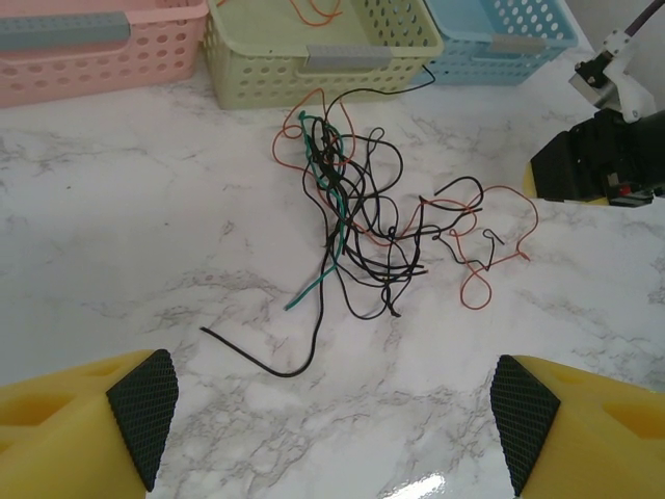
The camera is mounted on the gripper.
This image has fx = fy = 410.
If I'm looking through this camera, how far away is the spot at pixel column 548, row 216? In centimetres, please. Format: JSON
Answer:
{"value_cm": 46.5}
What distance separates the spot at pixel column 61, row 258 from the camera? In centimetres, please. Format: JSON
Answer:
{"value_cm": 28.0}
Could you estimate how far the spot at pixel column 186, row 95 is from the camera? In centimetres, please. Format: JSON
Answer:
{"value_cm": 36.0}
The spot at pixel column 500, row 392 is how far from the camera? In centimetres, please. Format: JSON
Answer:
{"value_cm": 9.1}
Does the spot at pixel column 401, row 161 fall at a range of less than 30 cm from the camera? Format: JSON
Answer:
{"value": false}
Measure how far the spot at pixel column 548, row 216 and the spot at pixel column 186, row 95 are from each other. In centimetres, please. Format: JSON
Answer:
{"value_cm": 40.7}
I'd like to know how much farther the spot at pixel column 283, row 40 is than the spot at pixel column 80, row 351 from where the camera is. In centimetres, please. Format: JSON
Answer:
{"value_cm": 15.3}
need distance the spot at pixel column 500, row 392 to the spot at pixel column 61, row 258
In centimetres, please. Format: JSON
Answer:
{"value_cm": 29.5}
